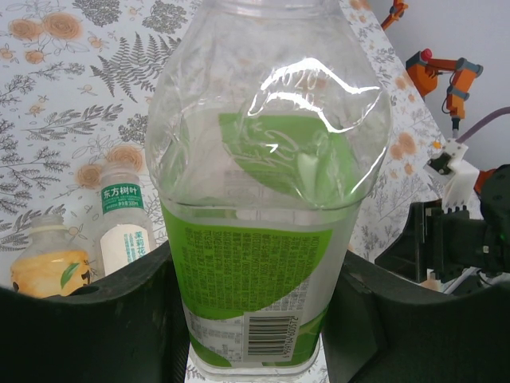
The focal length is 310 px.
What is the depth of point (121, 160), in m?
0.35
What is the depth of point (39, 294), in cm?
25.7
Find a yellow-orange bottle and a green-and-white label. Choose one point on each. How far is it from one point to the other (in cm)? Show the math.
Yellow-orange bottle: at (52, 267), depth ≈ 26.5 cm
Green-and-white label: at (121, 195), depth ≈ 32.0 cm
Difference across the image ≈ 7.1 cm
Depth difference = 32.0 - 26.5 = 5.5 cm
Distance = √(difference across the image² + depth difference²) = √(7.1² + 5.5²) = 9.0 cm
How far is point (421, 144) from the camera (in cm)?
61.8
